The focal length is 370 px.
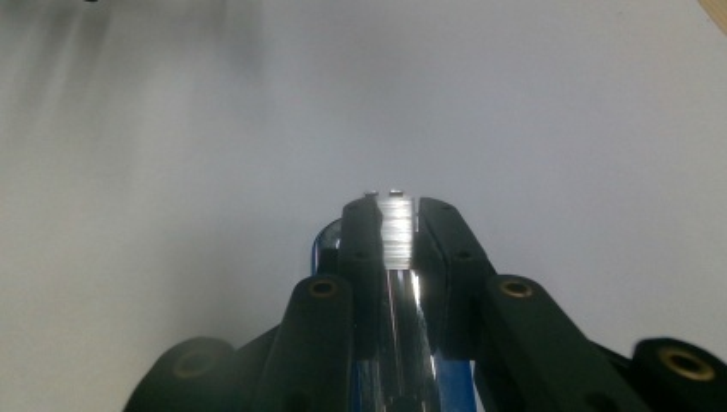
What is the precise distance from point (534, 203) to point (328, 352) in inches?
5.94

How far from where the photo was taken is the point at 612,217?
0.172m

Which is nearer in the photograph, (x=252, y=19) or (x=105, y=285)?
(x=105, y=285)

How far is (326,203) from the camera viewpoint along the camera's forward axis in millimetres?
177

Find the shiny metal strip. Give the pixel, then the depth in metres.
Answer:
[396, 230], 0.093 metres

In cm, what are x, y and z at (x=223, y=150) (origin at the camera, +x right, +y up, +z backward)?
(-7.2, 2.9, -19.3)

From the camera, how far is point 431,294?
82 millimetres

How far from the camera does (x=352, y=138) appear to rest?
19.7 cm

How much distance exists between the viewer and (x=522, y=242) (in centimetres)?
16.6

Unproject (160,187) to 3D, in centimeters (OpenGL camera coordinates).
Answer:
(-9.9, 0.9, -18.2)

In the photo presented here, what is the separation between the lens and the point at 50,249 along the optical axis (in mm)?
165

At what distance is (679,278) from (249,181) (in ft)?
0.647

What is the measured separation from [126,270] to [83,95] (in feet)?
0.402

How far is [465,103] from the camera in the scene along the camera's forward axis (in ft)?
0.685

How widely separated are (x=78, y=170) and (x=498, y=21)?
26.4 cm

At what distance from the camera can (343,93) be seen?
214 mm

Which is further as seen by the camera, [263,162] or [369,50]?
[369,50]
